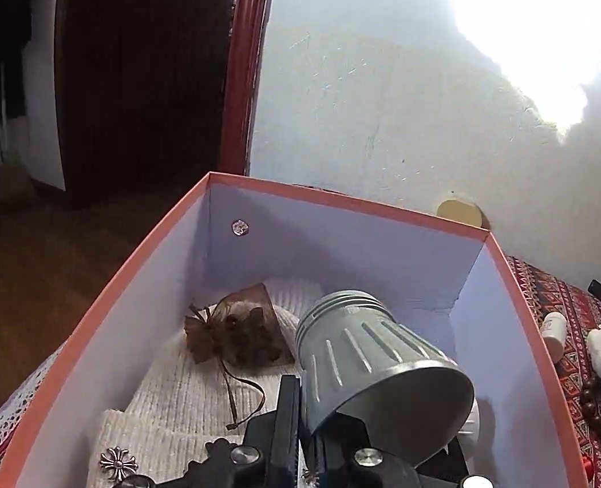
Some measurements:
**As seen in the photo, which lies farther from the camera: the point at (559,473) or the point at (149,218)?**
The point at (149,218)

**Is the gap between the camera and the point at (180,441) smaller than 30 cm?**
Yes

**how far away is the point at (277,146) from the camera in this shot
(Unit: centimeters)**
80.2 cm

**What's the as-the-crow-flies distance from the point at (42,404) to the point at (459,162)? (Unit: centimeters)**
72.2 cm

**I want to know how far the point at (459,162) is from the camera. (Unit: centimeters)**
64.2 cm

